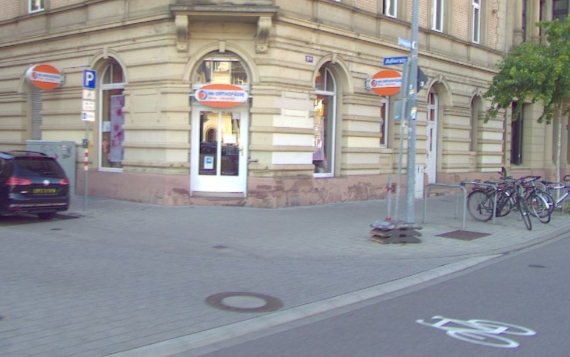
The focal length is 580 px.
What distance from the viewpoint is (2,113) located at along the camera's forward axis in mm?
17699

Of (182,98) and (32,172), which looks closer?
(32,172)

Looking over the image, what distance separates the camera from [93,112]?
1565 cm

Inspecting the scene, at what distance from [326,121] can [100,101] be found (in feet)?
22.1

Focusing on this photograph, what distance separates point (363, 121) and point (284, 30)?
403 cm

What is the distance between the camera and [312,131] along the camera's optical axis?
1542cm

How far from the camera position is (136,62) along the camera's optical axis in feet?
47.1

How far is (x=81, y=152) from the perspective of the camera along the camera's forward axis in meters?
15.7

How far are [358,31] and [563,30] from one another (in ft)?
23.3

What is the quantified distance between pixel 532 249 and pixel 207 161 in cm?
741

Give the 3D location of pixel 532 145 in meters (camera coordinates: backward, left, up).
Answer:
(-26.50, -10.28, 1.37)

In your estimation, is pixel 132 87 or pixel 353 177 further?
pixel 353 177

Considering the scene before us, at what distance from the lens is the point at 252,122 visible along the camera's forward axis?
14.3 metres

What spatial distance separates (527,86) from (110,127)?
14177 millimetres

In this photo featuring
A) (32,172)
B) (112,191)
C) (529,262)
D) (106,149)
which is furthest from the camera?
(106,149)

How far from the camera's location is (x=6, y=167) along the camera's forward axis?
1071 cm

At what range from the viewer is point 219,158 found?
17348mm

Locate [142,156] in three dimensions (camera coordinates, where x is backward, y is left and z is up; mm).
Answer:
(-14459, 3648, 517)

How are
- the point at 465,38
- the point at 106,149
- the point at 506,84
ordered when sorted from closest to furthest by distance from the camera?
the point at 106,149 → the point at 506,84 → the point at 465,38

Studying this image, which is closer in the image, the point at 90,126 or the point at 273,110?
the point at 273,110

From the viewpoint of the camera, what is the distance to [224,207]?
1336 cm

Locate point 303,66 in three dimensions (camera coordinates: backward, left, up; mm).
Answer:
(-15009, -444, 2769)

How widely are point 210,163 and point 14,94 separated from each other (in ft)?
24.8
